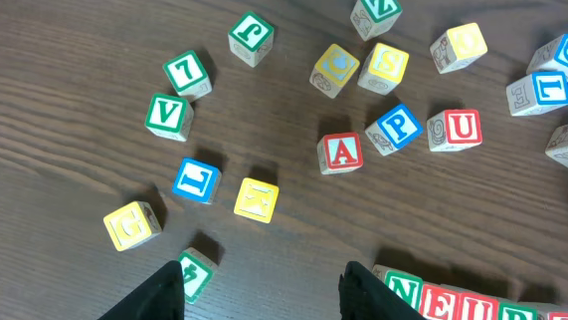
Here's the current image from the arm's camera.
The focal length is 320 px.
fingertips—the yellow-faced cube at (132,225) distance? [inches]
The fingertips are 7.4 inches from the yellow-faced cube at (132,225).
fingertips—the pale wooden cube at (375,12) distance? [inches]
The fingertips are 10.9 inches from the pale wooden cube at (375,12).
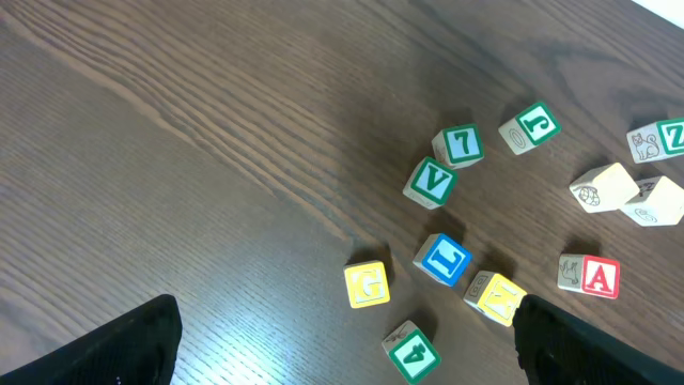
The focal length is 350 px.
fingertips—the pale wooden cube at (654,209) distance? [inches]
The fingertips are 12.4 inches from the pale wooden cube at (654,209).
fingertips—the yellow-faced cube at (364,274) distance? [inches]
The fingertips are 6.7 inches from the yellow-faced cube at (364,274).
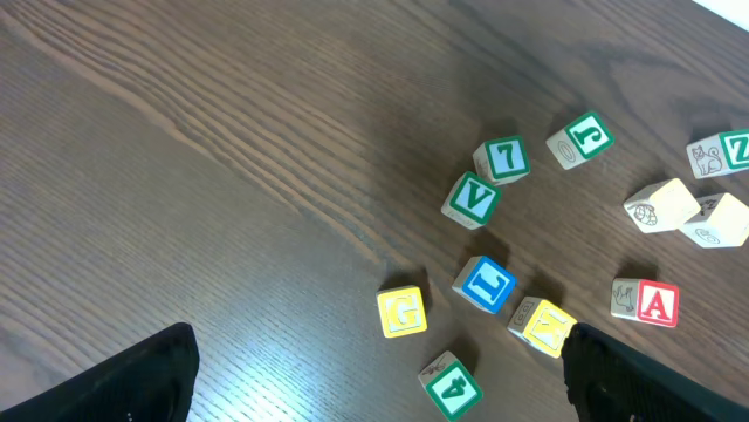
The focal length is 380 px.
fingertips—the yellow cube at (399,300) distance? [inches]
The fingertips are 6.7 inches from the yellow cube at (399,300).
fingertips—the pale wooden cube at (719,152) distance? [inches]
The fingertips are 13.4 inches from the pale wooden cube at (719,152).
